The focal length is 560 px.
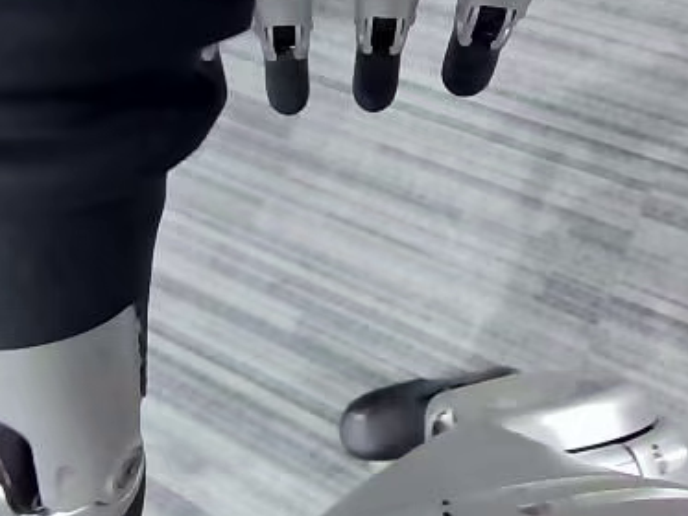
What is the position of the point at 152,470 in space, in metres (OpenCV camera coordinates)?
(-0.205, 0.227, 0.591)

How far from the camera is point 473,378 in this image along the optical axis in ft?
1.867

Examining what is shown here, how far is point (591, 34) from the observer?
625 mm

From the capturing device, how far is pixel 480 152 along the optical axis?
61.4 cm

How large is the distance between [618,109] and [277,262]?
39.7 cm

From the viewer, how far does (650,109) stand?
1.977 feet

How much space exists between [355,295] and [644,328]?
10.92 inches

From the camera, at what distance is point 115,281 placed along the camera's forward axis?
0.198ft

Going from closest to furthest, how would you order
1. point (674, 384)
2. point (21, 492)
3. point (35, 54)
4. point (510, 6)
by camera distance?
point (35, 54) < point (21, 492) < point (510, 6) < point (674, 384)

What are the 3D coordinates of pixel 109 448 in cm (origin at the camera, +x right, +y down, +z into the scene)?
(-4.4, 3.6, 10.2)

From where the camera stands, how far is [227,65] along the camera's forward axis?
68.0cm

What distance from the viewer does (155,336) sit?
0.618m

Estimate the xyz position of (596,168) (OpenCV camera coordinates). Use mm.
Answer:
(260, -94, 596)

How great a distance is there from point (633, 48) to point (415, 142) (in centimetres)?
25.0

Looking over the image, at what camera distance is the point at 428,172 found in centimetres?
61.5

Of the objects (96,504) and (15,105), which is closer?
(15,105)

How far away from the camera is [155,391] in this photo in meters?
0.606

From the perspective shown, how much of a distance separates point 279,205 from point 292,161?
5.5 centimetres

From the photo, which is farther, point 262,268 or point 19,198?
point 262,268

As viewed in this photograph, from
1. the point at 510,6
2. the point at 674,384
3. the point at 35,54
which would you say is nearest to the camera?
the point at 35,54

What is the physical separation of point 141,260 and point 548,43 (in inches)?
26.11

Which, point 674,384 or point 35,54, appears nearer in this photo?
point 35,54

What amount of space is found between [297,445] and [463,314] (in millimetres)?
215
